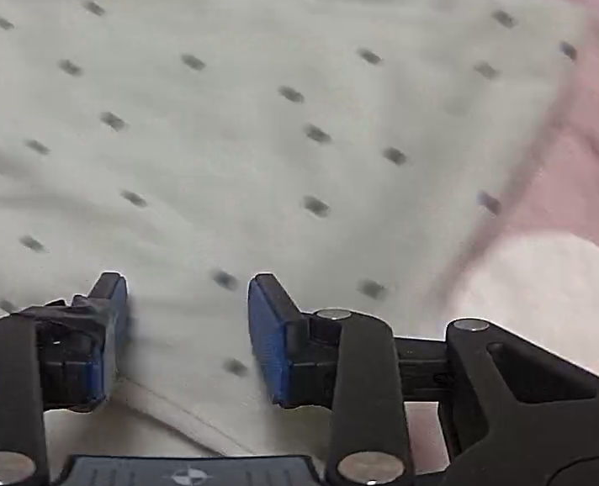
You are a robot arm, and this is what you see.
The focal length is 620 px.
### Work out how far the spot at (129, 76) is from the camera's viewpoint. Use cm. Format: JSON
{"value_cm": 17.4}

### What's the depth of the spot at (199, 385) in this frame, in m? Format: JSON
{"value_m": 0.147}

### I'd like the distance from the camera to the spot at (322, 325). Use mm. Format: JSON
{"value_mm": 103}

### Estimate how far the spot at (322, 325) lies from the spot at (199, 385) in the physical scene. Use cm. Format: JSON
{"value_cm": 5.5}

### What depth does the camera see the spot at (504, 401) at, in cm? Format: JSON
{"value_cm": 7.4}

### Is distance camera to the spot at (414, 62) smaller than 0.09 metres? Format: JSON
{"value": false}

